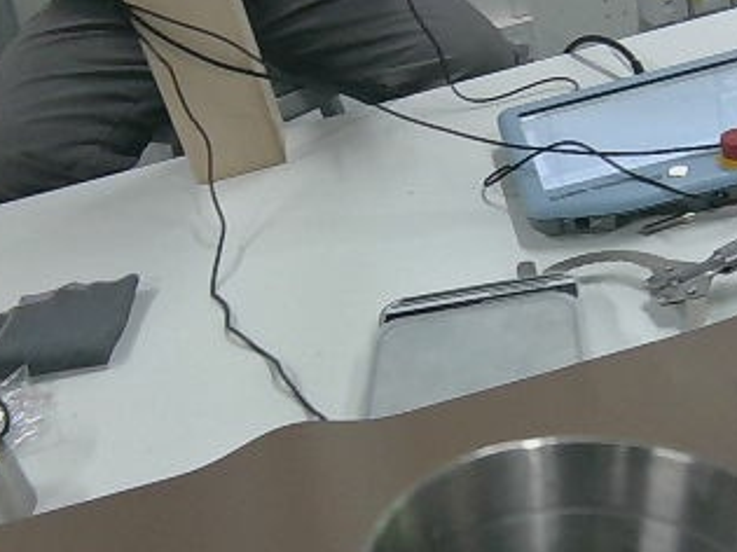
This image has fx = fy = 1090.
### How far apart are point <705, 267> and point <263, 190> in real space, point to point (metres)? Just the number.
0.484

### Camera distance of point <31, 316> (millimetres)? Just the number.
922

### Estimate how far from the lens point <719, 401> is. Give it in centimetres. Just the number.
48.7

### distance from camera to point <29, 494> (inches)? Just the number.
28.9

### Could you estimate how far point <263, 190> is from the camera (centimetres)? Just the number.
107.2

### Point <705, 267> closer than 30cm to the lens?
no

